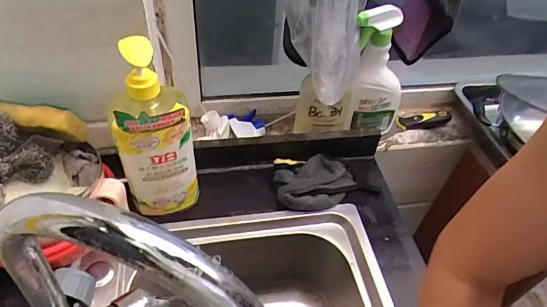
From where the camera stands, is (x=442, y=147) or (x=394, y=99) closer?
(x=394, y=99)

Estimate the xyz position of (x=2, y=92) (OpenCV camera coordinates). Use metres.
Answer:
(-0.347, -0.078, 0.504)

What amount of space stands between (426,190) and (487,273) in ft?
1.73

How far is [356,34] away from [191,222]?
36.2 cm

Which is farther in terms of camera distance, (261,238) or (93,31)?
(261,238)

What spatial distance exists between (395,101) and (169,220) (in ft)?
1.40

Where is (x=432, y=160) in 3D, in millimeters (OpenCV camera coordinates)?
(317, 14, 785)

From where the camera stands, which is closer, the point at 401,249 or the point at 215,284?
the point at 215,284

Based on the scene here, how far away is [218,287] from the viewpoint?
189mm

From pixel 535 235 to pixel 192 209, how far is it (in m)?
0.43

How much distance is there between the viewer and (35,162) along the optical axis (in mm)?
483

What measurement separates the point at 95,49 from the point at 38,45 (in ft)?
0.21

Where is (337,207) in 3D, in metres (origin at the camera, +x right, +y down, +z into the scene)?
(0.099, 0.085, 0.611)

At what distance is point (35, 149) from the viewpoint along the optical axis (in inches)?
18.55

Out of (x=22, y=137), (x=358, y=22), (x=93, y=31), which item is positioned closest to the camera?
(x=93, y=31)

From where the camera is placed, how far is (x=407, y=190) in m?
0.84

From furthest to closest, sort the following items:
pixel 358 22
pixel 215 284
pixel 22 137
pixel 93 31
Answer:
pixel 358 22
pixel 22 137
pixel 93 31
pixel 215 284

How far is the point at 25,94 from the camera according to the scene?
513 millimetres

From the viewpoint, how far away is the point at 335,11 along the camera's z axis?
1.733 feet

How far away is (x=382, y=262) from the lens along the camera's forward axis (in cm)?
57.3

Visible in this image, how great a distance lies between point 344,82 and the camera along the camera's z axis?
571 mm

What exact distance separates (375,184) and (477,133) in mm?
259

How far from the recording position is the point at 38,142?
0.53m
